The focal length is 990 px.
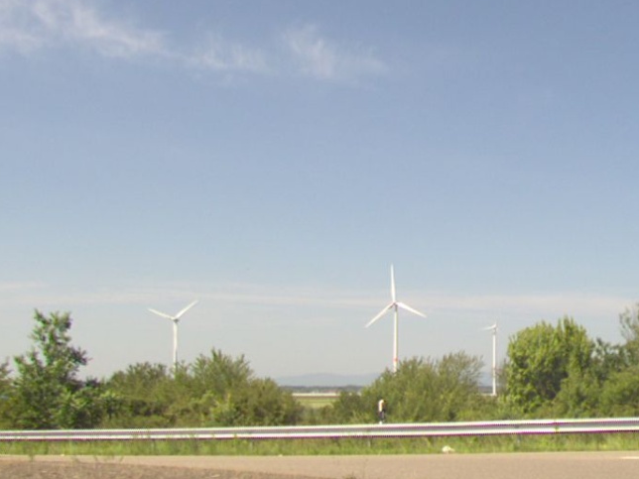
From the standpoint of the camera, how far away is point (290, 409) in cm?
3133

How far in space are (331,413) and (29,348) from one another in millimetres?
20805

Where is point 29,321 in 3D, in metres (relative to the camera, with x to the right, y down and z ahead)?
(-11.42, 3.32, 41.60)

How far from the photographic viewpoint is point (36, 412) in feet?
132

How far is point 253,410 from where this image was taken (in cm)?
3200

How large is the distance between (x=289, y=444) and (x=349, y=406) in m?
28.6

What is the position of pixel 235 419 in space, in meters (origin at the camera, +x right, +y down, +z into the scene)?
(-2.70, 5.78, 32.88)

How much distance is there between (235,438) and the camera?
26.6m

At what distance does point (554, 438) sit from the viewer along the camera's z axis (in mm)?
23831

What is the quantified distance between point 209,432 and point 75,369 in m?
11.4

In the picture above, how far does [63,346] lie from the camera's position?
41476 mm

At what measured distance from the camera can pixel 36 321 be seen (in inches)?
1640

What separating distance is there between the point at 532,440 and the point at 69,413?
84.0 ft

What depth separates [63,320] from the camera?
42192 millimetres

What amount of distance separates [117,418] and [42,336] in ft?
14.2

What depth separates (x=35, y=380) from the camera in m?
41.5

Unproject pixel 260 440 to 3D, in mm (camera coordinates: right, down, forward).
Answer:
(-1501, 5197, 26229)
